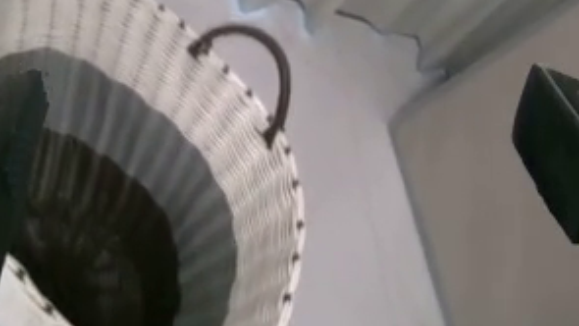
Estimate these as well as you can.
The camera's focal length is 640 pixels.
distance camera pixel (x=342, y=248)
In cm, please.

133.5 cm

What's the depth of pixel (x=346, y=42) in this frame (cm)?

167.8 cm

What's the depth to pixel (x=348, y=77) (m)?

1.610 m

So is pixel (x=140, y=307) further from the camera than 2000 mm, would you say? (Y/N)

N

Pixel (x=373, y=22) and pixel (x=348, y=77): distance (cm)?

20.1 cm

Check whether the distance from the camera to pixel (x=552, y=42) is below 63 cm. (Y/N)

N

